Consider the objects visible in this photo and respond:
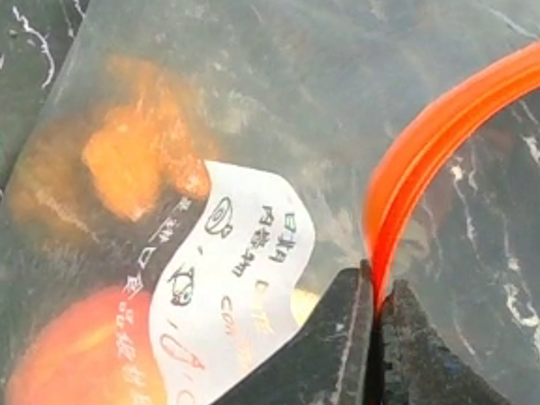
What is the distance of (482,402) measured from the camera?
0.08 meters

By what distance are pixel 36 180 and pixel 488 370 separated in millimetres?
275

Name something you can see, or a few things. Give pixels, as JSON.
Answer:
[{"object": "zipper", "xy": [503, 98]}]

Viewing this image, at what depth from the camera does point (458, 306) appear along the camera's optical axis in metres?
0.47

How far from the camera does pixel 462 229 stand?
0.48 metres

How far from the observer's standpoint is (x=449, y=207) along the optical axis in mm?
480

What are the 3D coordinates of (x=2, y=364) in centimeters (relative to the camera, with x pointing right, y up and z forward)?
(-11.0, -6.8, 36.0)

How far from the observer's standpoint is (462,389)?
0.09m

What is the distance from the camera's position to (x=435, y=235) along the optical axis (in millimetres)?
471

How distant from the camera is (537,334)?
493 mm

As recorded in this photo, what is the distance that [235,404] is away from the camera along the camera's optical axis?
0.286 ft

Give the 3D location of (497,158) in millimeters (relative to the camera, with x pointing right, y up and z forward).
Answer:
(145, 28, 499)
